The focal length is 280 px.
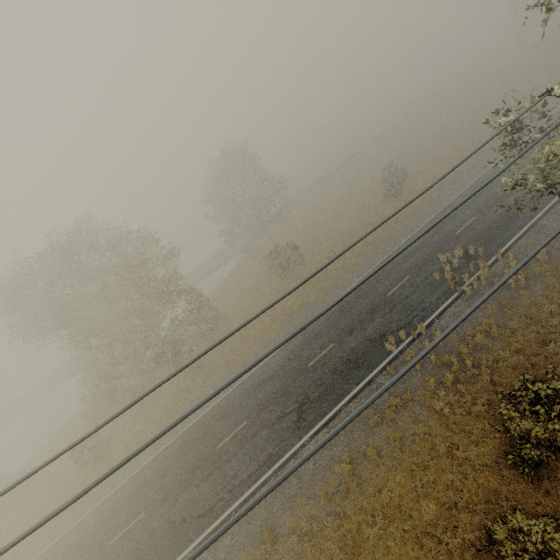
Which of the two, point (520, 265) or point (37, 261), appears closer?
point (520, 265)

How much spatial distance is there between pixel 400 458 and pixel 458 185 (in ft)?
82.7

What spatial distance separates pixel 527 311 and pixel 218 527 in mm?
18596

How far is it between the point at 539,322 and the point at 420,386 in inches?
248

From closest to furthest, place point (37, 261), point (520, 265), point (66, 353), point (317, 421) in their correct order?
point (520, 265) → point (317, 421) → point (37, 261) → point (66, 353)

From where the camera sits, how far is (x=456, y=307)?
1634 cm

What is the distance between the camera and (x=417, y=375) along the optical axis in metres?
14.4

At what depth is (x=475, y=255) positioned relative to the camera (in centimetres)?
1845

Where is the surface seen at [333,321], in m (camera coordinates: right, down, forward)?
(3.94, 3.04, 20.48)

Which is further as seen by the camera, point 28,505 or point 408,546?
point 28,505

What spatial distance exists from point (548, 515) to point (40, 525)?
12.8 m

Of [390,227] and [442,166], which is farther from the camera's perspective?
[442,166]

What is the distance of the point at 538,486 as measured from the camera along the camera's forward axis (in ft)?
31.1

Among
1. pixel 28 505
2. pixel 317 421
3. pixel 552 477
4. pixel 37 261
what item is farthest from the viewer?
pixel 28 505

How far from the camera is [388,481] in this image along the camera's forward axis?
38.4 ft

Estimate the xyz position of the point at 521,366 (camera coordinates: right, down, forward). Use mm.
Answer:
(10592, 3773, 12258)

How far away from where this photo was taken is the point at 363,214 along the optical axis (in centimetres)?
3188

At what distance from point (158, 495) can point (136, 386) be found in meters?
10.1

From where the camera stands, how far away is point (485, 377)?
12.8 m

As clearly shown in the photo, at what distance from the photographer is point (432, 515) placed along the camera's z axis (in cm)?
1002
